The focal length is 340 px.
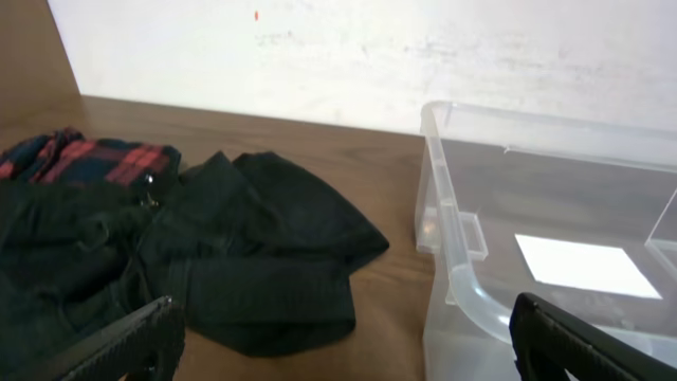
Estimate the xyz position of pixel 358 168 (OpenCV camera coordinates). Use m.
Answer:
(0.025, -0.033, 0.503)

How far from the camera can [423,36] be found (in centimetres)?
53.1

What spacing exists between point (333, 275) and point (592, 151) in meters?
0.305

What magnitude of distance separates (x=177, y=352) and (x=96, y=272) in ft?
0.585

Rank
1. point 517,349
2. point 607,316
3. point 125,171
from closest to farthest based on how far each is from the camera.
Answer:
point 517,349 → point 607,316 → point 125,171

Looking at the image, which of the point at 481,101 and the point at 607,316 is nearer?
the point at 607,316

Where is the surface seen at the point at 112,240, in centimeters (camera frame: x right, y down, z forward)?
(-16.7, 3.6, 25.0)

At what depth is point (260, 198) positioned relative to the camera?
0.321 meters

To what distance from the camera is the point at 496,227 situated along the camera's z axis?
1.338ft

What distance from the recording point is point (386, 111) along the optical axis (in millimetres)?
601

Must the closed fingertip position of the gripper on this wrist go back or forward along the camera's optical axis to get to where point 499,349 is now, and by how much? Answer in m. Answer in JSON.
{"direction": "forward", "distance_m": 0.083}

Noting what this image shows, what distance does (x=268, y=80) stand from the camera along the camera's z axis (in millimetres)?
595

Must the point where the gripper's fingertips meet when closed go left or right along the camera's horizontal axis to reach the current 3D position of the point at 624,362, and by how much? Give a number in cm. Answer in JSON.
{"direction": "right", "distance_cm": 5.1}

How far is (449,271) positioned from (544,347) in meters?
0.092

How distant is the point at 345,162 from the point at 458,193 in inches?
6.92

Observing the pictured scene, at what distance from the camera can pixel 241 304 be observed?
0.242 m

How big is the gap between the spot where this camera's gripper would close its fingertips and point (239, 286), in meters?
0.172

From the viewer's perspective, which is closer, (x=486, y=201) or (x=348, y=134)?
(x=486, y=201)

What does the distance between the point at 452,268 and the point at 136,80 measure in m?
0.668

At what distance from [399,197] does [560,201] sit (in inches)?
7.35

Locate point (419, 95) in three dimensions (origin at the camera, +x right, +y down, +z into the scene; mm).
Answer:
(133, -162, 580)

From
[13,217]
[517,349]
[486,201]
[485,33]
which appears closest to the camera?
[517,349]

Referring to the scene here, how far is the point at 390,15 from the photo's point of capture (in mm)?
520

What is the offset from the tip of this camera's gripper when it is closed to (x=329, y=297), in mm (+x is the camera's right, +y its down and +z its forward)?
(-7, 46, 162)

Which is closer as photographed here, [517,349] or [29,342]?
[517,349]

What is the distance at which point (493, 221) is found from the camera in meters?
0.417

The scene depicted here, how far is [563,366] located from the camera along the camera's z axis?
6.9 cm
